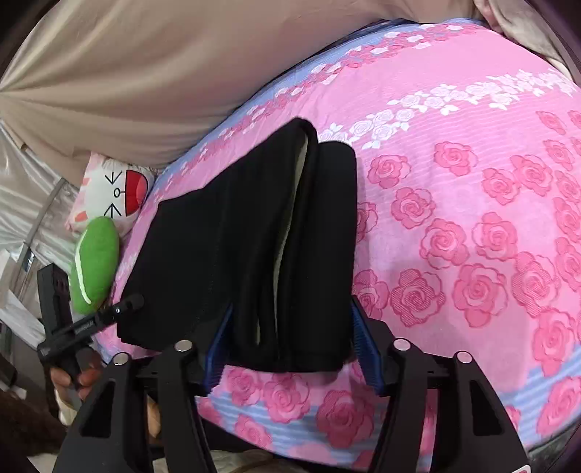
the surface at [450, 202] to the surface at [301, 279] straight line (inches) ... 4.4
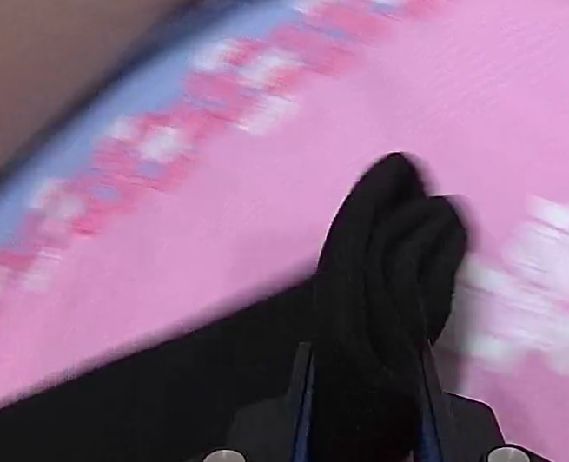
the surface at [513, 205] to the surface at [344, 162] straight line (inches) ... 3.7
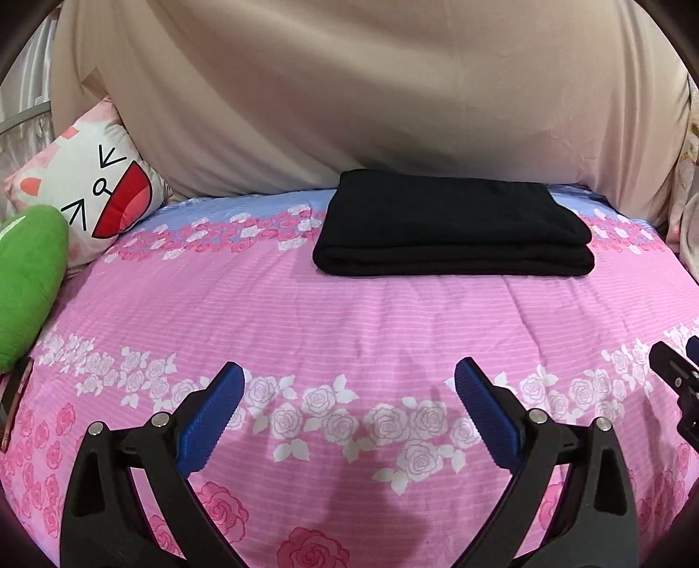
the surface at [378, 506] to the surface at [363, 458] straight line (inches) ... 1.2
